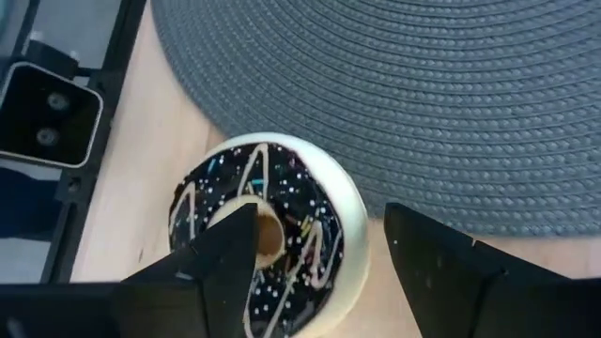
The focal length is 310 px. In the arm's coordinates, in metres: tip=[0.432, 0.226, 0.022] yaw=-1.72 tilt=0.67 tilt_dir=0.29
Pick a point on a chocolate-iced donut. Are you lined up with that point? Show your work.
Chocolate-iced donut: at (291, 225)
Going straight down, the gripper lands at: (329, 220)
Error right in the image ≈ -0.011 m
Error up in the image ≈ -0.003 m
Image right, in the arm's axes = (cos(yaw), sin(yaw)) = (cos(-1.72), sin(-1.72)) = (-0.149, -0.989)
Image up, in the arm's axes = (-sin(yaw), cos(yaw)) = (0.989, -0.149)
Move = error right × image right + error up × image up = -0.011 × (-0.149, -0.989) + (-0.003) × (0.989, -0.149) = (-0.001, 0.011) m
Target = tip + move = (0.432, 0.226) + (-0.001, 0.011) = (0.431, 0.237) m
Distance to move = √((-0.001)² + 0.011²) = 0.011 m
Lined up (within 0.02 m)? 0.011 < 0.02, so yes
